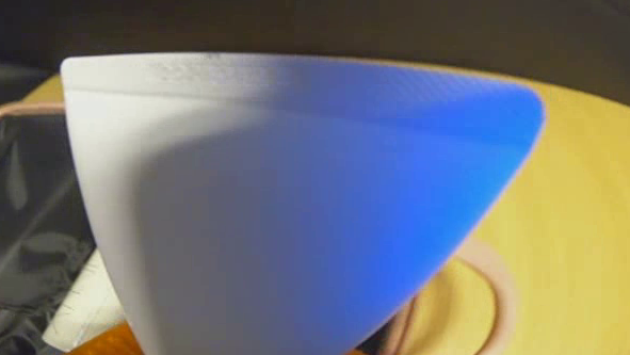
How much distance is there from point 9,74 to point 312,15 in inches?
25.39

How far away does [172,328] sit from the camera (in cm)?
5.6

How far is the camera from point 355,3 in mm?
328

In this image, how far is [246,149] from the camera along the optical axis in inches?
1.68

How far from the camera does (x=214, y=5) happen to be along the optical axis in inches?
13.19

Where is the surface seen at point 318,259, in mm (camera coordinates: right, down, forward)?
(1, 15, 50)

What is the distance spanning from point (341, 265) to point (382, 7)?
15.17 inches

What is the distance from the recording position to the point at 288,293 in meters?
0.052

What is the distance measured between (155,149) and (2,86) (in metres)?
0.784

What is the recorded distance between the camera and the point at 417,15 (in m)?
0.332

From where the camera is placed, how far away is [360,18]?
0.349 meters

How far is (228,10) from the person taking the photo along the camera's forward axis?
1.126 feet

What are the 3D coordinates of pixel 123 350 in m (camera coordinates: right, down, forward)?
(-0.063, 0.070, 0.083)

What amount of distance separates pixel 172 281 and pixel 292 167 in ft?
0.104

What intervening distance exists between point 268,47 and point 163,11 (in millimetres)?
152

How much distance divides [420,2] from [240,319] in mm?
408

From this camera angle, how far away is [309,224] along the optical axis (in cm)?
4.8

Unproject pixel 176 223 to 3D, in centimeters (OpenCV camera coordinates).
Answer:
(-2.1, 0.8, 4.6)
